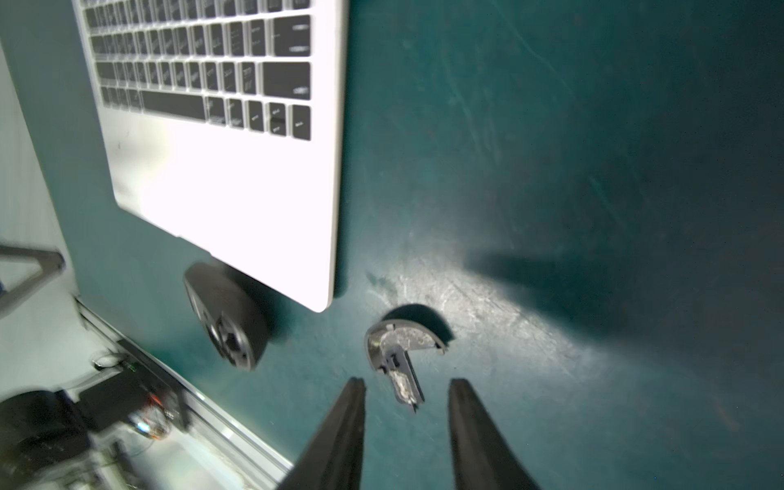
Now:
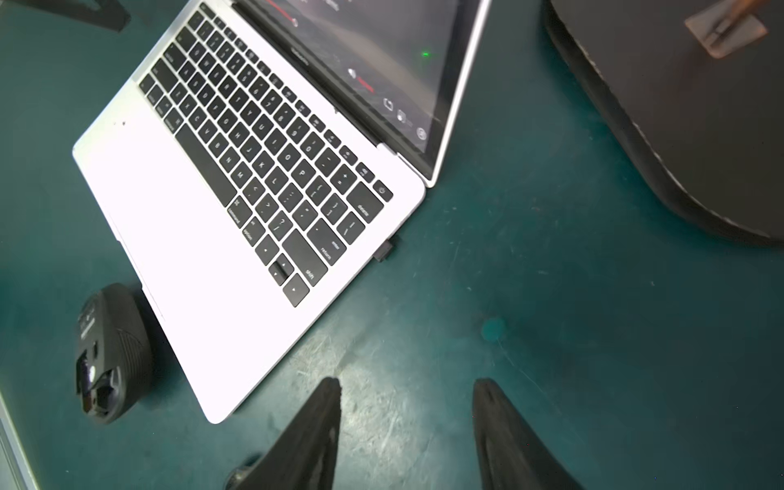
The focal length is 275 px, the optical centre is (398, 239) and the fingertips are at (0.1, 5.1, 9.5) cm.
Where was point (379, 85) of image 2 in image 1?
out of view
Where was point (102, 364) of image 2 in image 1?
[212, 319]
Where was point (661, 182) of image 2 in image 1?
out of view
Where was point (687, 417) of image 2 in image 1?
out of view
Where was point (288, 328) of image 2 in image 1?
[319, 167]
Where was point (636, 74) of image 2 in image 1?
out of view
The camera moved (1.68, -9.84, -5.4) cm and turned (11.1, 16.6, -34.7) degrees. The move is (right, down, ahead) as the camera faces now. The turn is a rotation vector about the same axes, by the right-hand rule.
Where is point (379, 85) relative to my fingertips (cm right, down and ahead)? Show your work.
In image 1: out of view, so can't triangulate
Depth: about 16.3 cm
Right of the camera: about -1.1 cm
Down from the camera: about -8.6 cm
Offset = (right, down, depth) - fingertips = (-1.1, -8.6, 16.3) - (0.1, 5.1, 9.5) = (-1.2, -13.7, 6.8) cm
Between the fingers? no
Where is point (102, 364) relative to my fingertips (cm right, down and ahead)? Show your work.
In image 1: (212, 319)
Lens distortion: small
With the camera's turn undone = (212, 319) rotated by (-11.1, -16.6, 34.7) degrees = (15, 214)
Parallax in y = 214 - 364 = -150 px
Pixels from centre = 214 - 239 = -25 px
Depth = (focal length * move down - pixels from centre * move ahead) / parallax = (275 * (-9.84) - (-25) * (-5.4)) / (-150) = (-2706 - 135) / (-150) = -2841 / (-150) = 18.9 cm
Right of the camera: about -20.5 cm
Down from the camera: about 8.0 cm
Offset = (right, down, depth) - fingertips = (-20.5, 8.0, 18.9) - (0.1, 5.1, 9.5) = (-20.6, 2.9, 9.4) cm
Between the fingers? no
